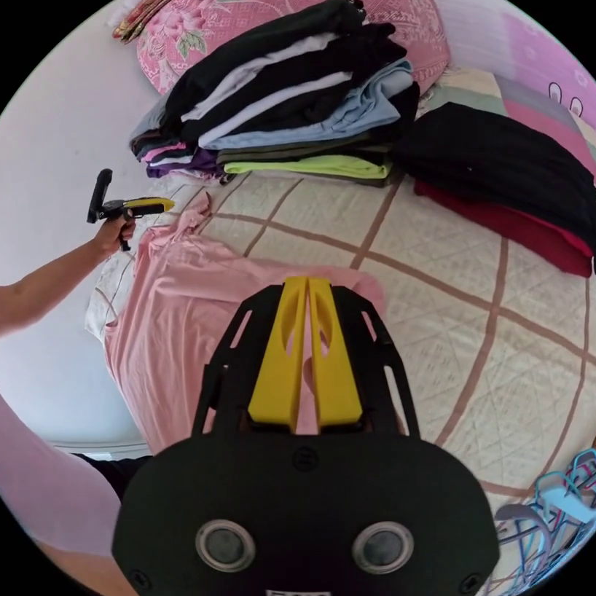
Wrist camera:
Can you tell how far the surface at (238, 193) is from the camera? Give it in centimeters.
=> It's roughly 41.5 centimeters from the lens.
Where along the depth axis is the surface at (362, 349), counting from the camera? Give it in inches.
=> It's roughly 3.0 inches from the lens.
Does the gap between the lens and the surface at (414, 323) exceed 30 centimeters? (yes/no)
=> no
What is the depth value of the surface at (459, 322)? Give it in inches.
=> 6.8 inches.
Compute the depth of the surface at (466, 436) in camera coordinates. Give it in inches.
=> Roughly 5.1 inches from the viewpoint.
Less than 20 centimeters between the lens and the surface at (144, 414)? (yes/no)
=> no
